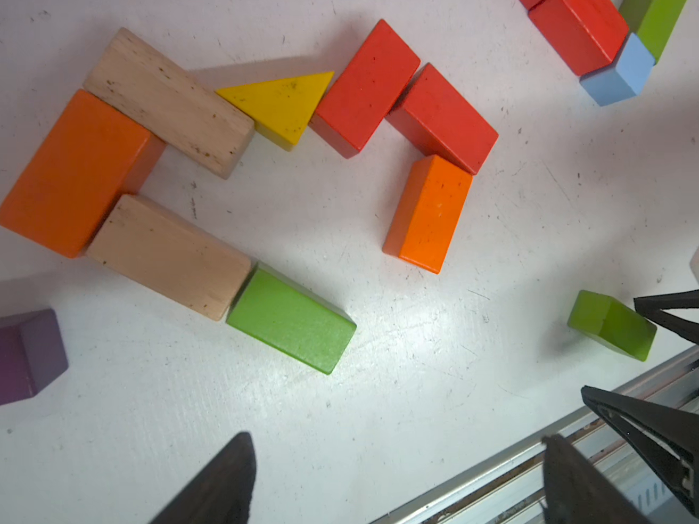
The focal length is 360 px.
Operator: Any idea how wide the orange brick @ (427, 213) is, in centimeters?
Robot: The orange brick @ (427, 213): about 3.7 cm.
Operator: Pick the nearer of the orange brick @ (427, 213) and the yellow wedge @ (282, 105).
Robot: The closer one is the yellow wedge.
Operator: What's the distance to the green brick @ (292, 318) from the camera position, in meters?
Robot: 0.182 m from the camera.
